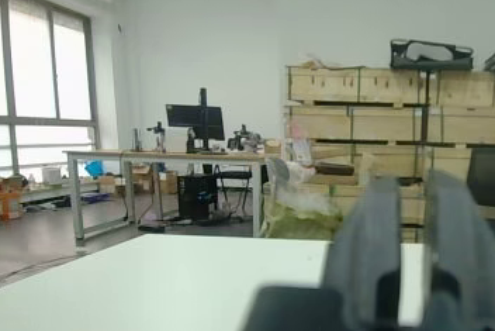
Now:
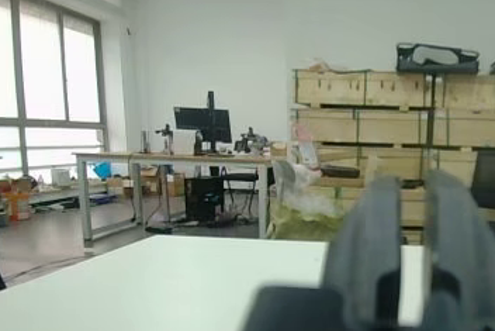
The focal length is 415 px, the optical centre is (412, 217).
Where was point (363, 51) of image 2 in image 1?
[356, 47]
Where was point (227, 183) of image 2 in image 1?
[220, 181]
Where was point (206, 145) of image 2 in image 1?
[198, 143]
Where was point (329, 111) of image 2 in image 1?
[323, 108]
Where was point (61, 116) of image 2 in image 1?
[51, 114]
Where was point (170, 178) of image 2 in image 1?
[163, 176]
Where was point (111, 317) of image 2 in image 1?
[102, 318]
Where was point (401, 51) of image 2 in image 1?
[395, 47]
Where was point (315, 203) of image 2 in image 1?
[310, 201]
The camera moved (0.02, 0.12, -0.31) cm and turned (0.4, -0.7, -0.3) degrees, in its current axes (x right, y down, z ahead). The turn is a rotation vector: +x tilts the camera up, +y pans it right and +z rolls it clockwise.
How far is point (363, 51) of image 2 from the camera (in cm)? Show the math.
Match in image 1: (356, 47)
Lens distortion: small
Corrected for the turn = (356, 47) rotated by (-0.4, 0.7, 0.3) degrees = (362, 50)
Shift in x = 362 - 363 = -1 px, too small to triangulate
Depth ≈ 328.3 cm
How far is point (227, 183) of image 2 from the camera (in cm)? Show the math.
Match in image 1: (220, 181)
Lens distortion: small
Corrected for the turn = (220, 181) rotated by (-0.4, 0.7, 0.3) degrees = (226, 183)
Shift in x = 226 - 227 = -1 px, too small to triangulate
Depth ≈ 439.6 cm
